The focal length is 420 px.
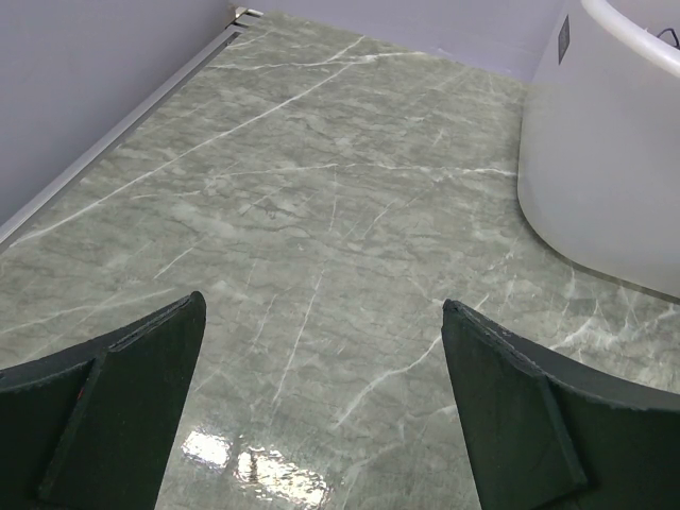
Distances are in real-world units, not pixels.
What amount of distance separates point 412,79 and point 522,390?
15.37 inches

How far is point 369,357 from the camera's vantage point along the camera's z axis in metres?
0.238

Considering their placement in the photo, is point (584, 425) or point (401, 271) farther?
point (401, 271)

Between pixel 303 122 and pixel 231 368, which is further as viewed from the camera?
pixel 303 122

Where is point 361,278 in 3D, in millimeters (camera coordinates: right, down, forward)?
(15, 14, 269)

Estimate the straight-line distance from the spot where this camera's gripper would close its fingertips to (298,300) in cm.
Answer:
10.8

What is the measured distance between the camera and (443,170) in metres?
0.338

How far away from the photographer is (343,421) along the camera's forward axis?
8.49 inches

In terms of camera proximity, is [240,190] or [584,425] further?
[240,190]

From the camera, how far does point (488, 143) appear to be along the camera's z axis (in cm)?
36.5

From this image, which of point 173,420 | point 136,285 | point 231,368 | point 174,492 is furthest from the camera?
point 136,285

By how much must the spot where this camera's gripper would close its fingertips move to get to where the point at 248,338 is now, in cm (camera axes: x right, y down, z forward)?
(-4.6, 2.8, 8.8)

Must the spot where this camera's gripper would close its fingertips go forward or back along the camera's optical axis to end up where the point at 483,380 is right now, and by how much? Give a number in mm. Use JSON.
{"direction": "back", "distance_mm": 43}

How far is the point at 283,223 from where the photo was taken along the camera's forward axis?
289 millimetres

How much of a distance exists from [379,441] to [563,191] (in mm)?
188

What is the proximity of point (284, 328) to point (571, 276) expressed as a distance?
20.2 centimetres

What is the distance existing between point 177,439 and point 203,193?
0.166 metres

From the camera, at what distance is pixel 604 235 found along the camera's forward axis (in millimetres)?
257

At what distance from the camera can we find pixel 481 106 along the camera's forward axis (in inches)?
15.70

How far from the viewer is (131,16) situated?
35.4 cm

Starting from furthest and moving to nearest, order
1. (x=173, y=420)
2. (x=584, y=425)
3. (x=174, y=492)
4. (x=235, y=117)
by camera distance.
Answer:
(x=235, y=117) > (x=174, y=492) > (x=173, y=420) > (x=584, y=425)

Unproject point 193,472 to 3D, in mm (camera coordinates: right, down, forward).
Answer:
(-68, 101, 195)

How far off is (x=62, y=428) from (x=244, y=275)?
0.189 m

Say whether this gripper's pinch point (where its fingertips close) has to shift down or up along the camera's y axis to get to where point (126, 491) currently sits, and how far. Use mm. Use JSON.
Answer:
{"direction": "down", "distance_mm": 37}

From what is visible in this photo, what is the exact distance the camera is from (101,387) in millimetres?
85

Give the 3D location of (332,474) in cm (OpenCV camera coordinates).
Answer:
(-0.3, 10.5, 20.1)

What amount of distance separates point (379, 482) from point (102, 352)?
158 mm
